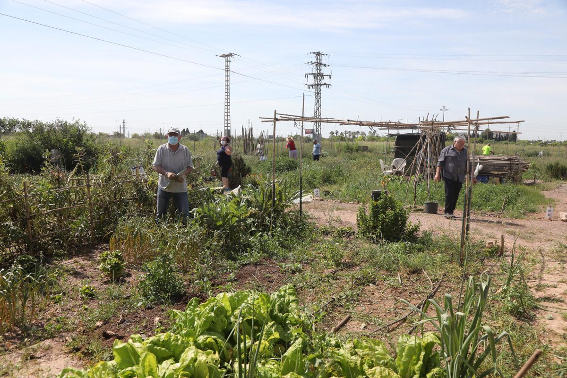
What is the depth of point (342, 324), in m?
3.516
